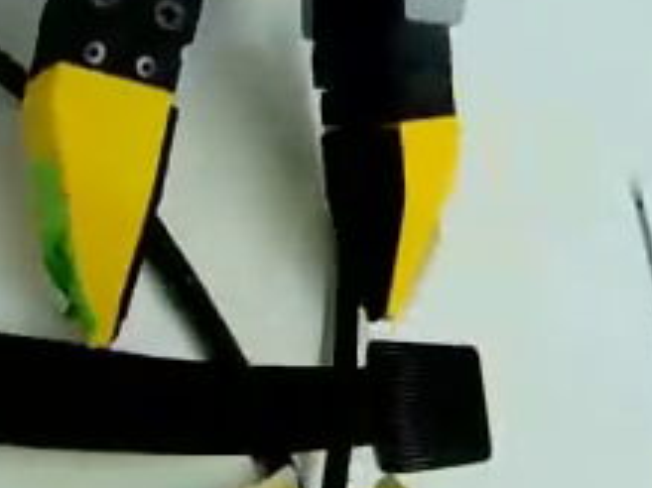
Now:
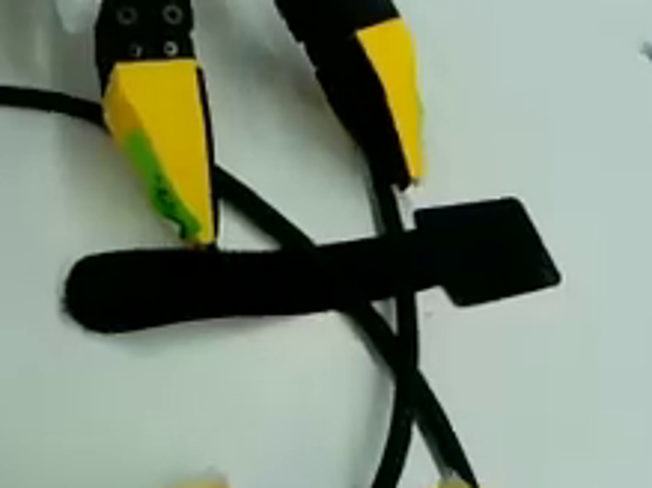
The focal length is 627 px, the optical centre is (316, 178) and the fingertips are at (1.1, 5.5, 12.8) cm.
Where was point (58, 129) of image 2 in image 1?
out of view
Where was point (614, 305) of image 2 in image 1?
[528, 483]
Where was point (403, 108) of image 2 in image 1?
[414, 229]
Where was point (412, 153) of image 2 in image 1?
[401, 282]
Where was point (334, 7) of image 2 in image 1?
[386, 74]
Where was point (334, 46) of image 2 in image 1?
[365, 125]
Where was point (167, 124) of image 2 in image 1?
[97, 173]
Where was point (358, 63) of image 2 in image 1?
[387, 167]
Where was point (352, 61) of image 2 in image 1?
[381, 160]
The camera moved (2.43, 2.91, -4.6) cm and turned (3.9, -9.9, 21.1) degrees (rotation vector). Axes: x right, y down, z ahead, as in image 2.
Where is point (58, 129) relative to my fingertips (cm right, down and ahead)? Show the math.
Same point in image 1: out of view, so can't triangulate
Estimated depth ≈ 17.2 cm
Right of the camera ≈ -7.6 cm
Down from the camera ≈ -1.4 cm
Offset = (right, down, depth) - fingertips = (-7.6, -1.4, 17.2) - (1.1, 5.5, 12.8) = (-8.7, -6.9, 4.4) cm
Would the fingertips close on that exact spot? no
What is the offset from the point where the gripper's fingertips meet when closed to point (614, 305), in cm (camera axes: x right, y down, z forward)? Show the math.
Same point in image 1: (528, 483)
Lens distortion: too large to triangulate
Estimated depth ≈ 19.2 cm
Right of the camera ≈ 10.1 cm
Down from the camera ≈ 4.3 cm
Offset = (right, down, depth) - fingertips = (10.1, 4.3, 19.2) - (1.1, 5.5, 12.8) = (9.0, -1.2, 6.4) cm
Would the fingertips close on that exact spot? no
